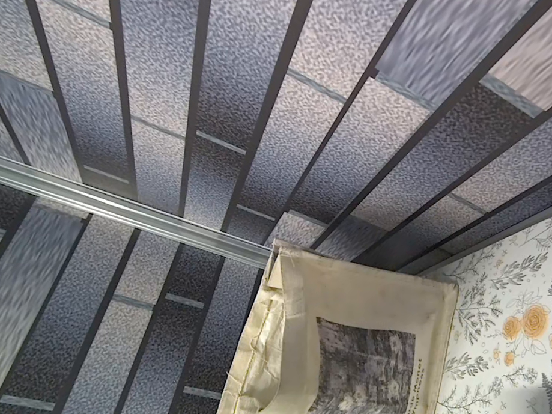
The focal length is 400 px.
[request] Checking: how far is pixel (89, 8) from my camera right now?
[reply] 507mm.
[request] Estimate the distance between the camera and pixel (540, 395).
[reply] 390mm.
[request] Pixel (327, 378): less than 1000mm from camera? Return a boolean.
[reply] True
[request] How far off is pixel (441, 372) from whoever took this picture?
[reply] 585mm.
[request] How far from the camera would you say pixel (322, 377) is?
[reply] 490mm.
